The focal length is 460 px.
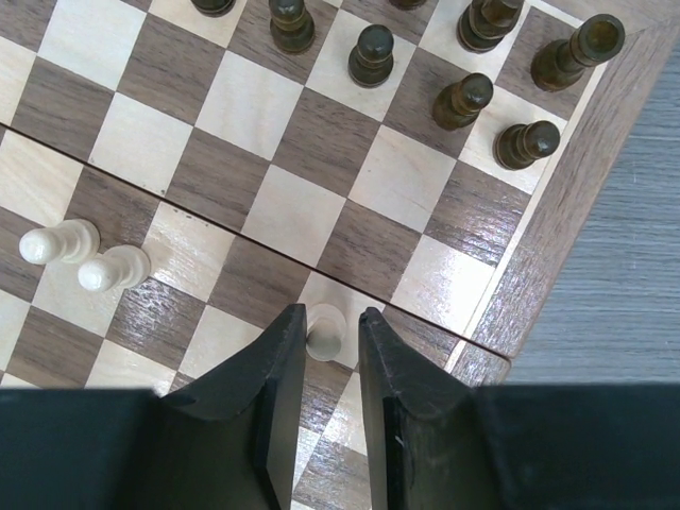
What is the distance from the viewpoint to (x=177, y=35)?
0.536ft

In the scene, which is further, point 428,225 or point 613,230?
point 613,230

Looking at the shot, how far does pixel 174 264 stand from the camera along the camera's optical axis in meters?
0.17

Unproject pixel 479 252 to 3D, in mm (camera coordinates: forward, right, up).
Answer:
(171, 52, 1)

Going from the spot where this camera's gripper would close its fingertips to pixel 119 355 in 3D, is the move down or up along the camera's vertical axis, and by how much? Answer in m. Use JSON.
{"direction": "down", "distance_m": 0.019}

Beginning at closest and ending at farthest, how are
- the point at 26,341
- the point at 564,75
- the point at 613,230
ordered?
the point at 564,75 < the point at 26,341 < the point at 613,230

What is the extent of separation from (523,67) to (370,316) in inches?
4.25

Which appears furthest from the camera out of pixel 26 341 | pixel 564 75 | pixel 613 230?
pixel 613 230

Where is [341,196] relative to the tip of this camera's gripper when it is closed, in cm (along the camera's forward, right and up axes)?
(2.0, 0.4, 4.1)

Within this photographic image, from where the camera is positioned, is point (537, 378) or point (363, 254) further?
point (537, 378)

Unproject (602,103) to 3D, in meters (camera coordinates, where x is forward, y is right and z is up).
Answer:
(0.166, 0.095, 0.055)

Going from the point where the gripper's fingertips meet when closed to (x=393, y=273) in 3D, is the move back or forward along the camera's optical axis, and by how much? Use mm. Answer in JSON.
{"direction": "forward", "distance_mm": 23}

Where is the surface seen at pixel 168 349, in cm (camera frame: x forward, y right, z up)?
(17.6, -6.6, -3.6)

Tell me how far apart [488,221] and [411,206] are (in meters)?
0.03

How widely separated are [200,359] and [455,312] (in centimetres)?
9.9

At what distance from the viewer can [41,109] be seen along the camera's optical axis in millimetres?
166

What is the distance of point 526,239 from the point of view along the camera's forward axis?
171 mm

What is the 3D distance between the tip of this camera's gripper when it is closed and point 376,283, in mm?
30

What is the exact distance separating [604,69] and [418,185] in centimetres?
7.8

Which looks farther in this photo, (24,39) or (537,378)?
(537,378)

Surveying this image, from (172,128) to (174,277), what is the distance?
55mm

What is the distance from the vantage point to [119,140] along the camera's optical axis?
0.17 metres

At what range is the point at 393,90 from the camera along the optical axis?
0.17m

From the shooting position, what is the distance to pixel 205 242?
17.1 cm

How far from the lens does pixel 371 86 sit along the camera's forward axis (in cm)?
16.2

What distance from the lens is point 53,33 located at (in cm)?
16.3

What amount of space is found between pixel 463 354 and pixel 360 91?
0.10 metres
